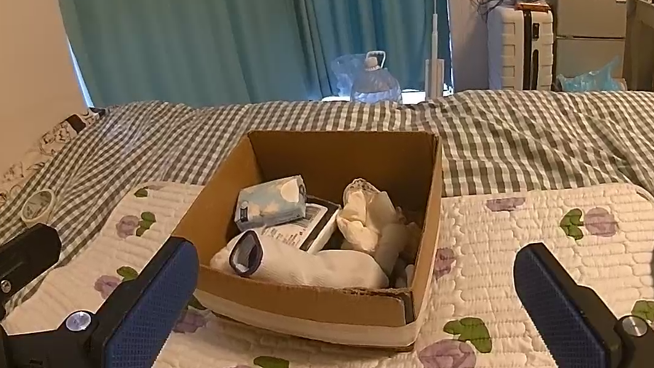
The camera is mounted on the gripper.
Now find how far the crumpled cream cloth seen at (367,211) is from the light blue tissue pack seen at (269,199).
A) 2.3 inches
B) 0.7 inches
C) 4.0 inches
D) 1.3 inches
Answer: C
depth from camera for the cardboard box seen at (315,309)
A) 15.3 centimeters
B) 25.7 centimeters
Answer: B
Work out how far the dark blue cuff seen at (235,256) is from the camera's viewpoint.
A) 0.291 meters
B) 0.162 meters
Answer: A
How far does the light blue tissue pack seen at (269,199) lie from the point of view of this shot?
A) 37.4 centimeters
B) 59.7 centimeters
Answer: A
